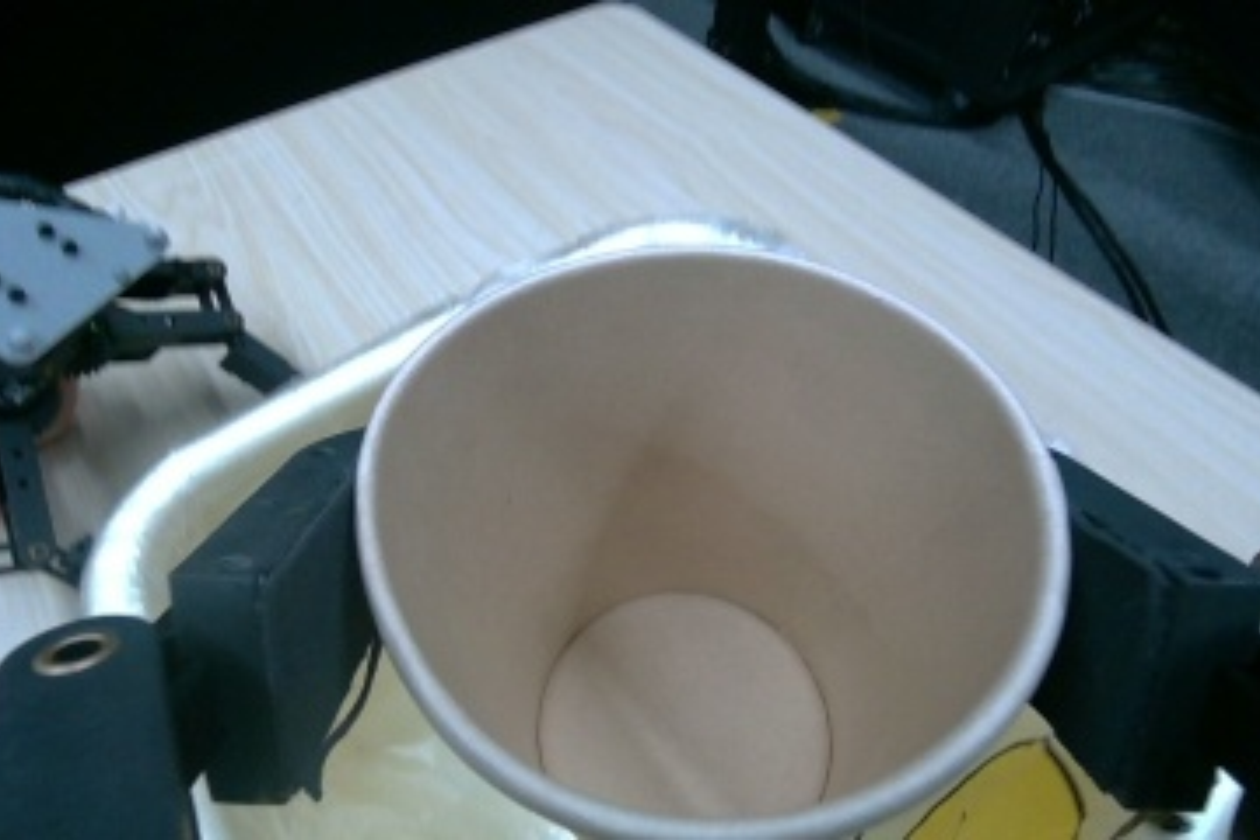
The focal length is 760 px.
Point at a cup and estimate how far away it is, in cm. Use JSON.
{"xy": [712, 509], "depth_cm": 13.6}
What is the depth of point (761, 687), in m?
0.14
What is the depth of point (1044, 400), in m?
0.35
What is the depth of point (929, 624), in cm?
8.9
